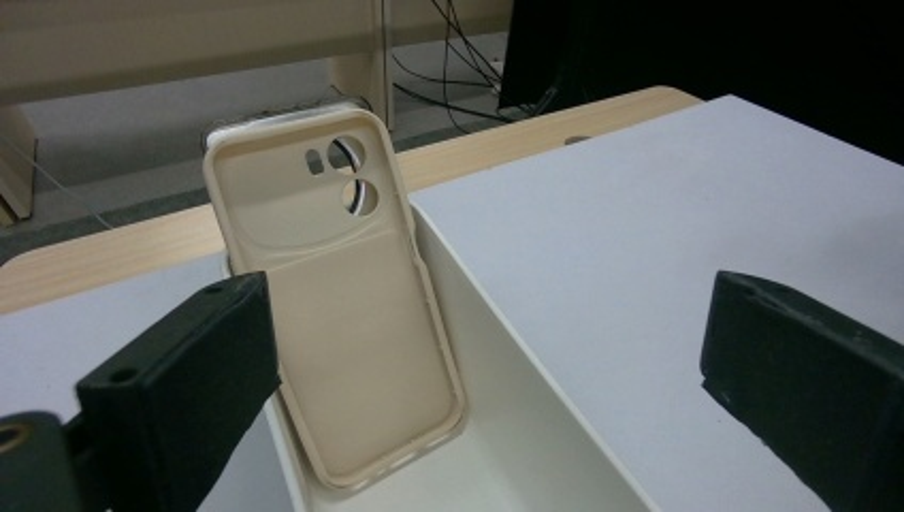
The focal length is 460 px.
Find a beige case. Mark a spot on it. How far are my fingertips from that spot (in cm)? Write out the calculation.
Where the fingertips would meet: at (490, 287), depth ~ 11.4 cm
Beige case: at (312, 208), depth ~ 21.3 cm
Forward = object depth - fingertip depth = 21.3 - 11.4 = 9.9 cm
Right of the fingertips ~ -7.3 cm
Down from the fingertips ~ -3.0 cm
Straight-line distance = sqrt(forward**2 + right**2 + down**2) = sqrt(9.9**2 + (-7.3)**2 + (-3.0)**2) = 12.7 cm
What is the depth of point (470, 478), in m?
0.23
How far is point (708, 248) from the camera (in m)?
0.38
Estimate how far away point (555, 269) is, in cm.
34.8
